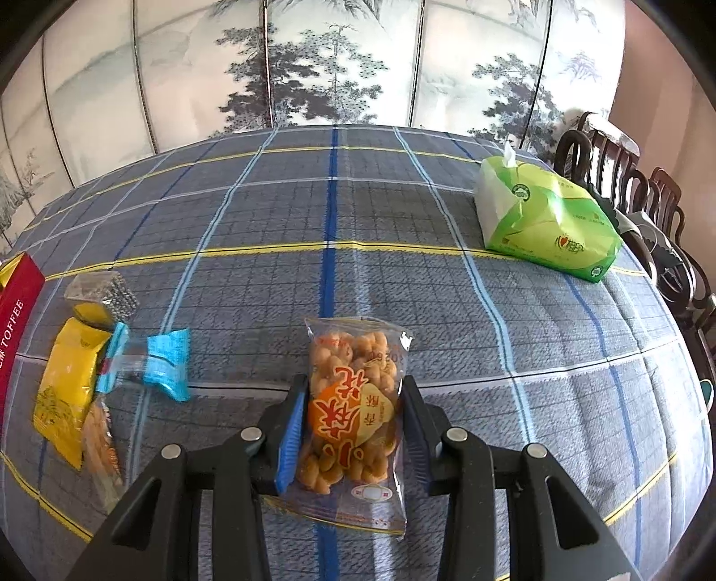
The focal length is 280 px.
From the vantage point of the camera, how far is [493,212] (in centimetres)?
18.7

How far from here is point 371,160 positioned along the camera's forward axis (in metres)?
0.30

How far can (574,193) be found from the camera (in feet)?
0.52

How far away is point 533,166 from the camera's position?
0.580ft

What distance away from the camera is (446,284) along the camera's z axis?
0.574ft

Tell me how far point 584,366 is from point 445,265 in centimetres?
12.7

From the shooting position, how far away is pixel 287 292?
165 mm

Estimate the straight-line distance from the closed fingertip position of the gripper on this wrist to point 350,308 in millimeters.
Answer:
47

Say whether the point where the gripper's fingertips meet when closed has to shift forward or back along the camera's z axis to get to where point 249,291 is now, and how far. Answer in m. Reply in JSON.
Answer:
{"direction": "forward", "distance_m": 0.036}

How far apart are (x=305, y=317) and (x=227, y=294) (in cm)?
5.6

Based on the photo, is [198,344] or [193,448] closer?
[193,448]

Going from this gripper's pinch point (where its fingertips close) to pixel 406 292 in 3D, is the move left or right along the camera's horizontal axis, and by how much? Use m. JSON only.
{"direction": "right", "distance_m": 0.032}

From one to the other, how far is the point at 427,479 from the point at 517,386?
0.09 metres

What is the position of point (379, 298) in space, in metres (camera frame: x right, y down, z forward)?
(0.016, -0.006, 0.164)

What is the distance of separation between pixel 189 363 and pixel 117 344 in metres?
0.05

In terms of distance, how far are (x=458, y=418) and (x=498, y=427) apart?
0.02 meters

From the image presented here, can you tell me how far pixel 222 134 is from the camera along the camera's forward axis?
2.421 feet

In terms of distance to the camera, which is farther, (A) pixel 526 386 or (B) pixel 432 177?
(B) pixel 432 177

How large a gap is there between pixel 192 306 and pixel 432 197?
0.755ft

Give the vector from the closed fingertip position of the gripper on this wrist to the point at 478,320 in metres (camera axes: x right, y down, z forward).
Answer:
(0.076, -0.030, 0.026)

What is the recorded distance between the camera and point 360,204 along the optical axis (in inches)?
9.08

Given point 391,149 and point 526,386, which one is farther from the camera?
point 391,149

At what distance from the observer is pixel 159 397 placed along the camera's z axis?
11.8cm

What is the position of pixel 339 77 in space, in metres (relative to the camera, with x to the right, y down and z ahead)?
(-0.041, -0.739, 0.645)

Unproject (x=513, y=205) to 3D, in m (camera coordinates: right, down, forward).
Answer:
(0.118, -0.076, 0.167)

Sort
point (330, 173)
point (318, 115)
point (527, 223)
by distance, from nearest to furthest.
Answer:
point (527, 223) → point (330, 173) → point (318, 115)

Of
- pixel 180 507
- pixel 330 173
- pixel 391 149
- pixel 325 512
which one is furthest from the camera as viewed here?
pixel 391 149
